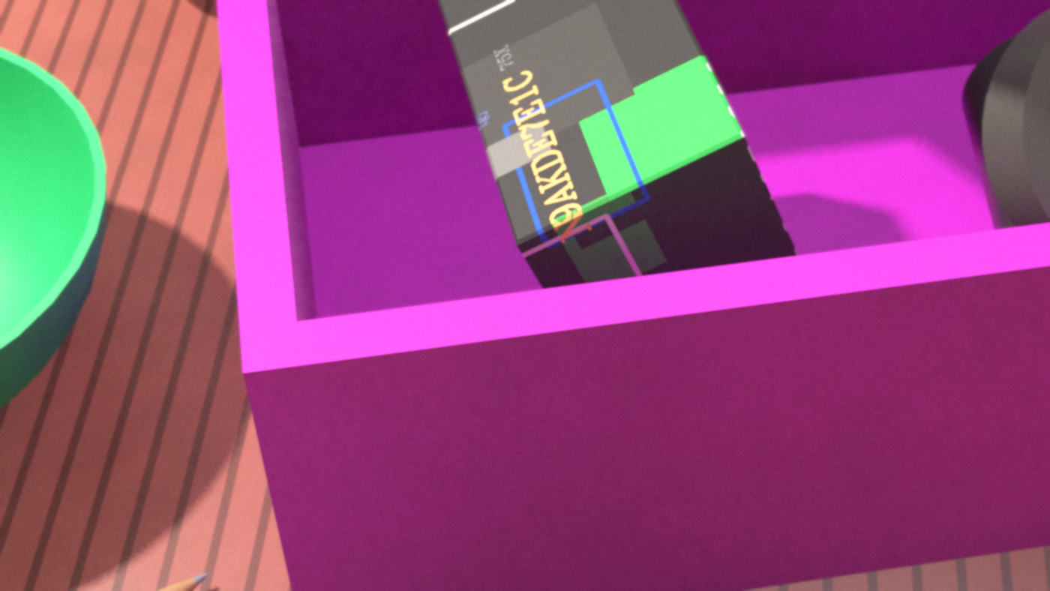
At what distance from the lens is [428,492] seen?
43.7 cm

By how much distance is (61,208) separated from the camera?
0.56 m

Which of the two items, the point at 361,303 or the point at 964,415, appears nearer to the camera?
the point at 964,415

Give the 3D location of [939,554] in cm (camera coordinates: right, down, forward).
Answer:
(11.2, 7.0, 49.5)

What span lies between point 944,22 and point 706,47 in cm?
8.0

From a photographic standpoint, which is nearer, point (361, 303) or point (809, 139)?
point (361, 303)

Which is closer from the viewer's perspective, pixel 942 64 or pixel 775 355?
pixel 775 355

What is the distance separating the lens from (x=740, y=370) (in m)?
0.42

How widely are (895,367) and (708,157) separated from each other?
2.59 inches

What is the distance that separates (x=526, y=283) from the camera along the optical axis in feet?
1.85

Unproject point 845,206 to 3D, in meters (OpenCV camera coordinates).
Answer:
(0.102, -0.028, 0.581)

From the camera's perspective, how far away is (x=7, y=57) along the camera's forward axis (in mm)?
549

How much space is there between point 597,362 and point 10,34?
329 mm

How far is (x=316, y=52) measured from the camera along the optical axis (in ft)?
1.89

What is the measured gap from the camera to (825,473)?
17.99 inches

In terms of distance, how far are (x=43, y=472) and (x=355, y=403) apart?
15.7cm

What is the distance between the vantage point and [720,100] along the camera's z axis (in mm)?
436

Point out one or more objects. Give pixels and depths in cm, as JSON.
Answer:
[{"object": "box", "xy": [610, 139], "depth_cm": 44.3}]
